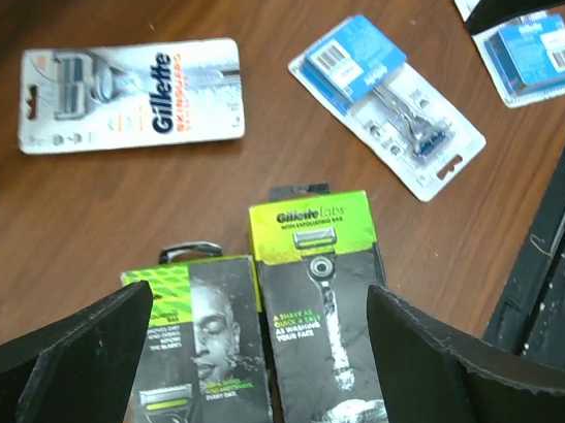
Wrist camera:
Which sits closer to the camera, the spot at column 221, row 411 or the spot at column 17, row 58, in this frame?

The spot at column 221, row 411.

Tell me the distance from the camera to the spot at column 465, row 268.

37.8 cm.

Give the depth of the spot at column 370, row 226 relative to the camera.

32.5 cm.

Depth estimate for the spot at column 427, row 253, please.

37.9 cm.

